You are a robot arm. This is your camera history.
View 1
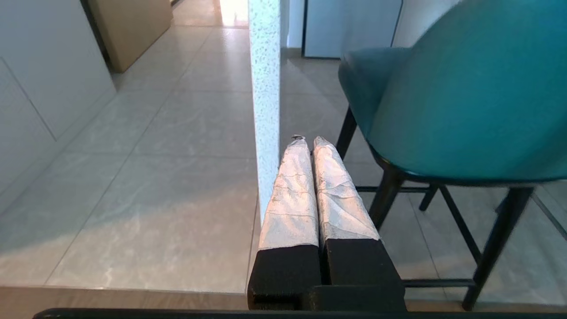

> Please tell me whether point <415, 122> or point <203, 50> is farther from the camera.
point <203, 50>
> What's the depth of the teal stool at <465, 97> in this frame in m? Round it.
0.3m
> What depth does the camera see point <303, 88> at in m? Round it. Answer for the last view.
1.9m
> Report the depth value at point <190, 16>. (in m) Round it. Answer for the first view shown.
2.9m
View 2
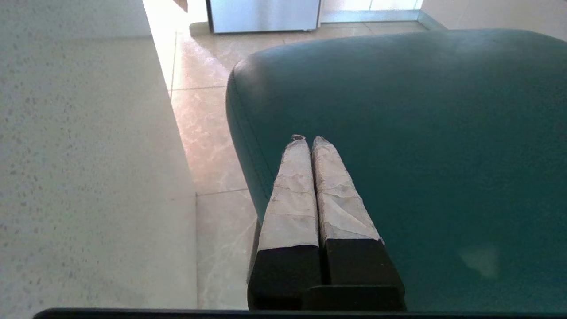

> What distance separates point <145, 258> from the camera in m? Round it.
0.4m
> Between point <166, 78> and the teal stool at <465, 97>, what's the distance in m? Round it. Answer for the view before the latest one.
1.9m
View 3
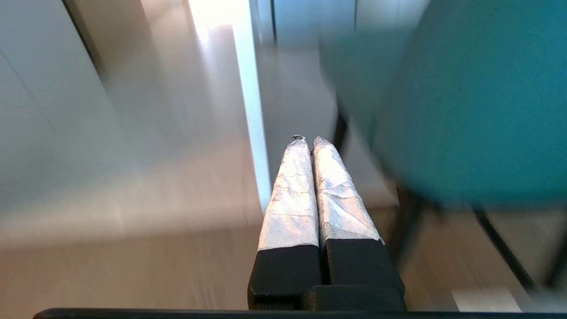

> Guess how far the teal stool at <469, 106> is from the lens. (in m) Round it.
0.2m
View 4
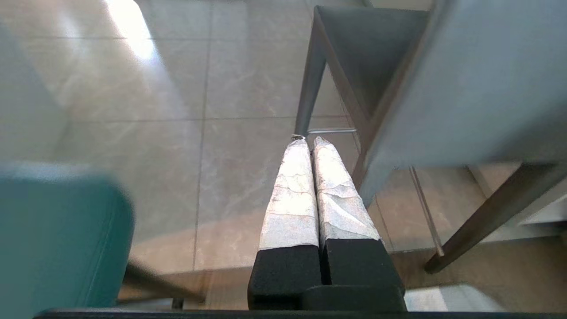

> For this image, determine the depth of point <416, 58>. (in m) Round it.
0.3m
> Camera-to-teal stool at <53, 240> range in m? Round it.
0.2m
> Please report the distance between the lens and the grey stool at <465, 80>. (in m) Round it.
0.3m
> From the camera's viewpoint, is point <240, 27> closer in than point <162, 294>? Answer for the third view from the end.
no
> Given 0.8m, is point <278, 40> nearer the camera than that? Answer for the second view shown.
no
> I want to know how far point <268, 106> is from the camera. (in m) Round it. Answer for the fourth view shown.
1.3m
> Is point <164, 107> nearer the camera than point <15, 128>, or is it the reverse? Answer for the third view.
point <15, 128>
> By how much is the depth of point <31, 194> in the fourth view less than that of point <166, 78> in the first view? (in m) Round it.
1.7m
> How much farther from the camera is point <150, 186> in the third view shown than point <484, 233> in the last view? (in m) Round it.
0.5m
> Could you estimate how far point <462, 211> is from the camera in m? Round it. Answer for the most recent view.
1.0m
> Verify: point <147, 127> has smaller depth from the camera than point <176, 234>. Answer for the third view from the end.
yes
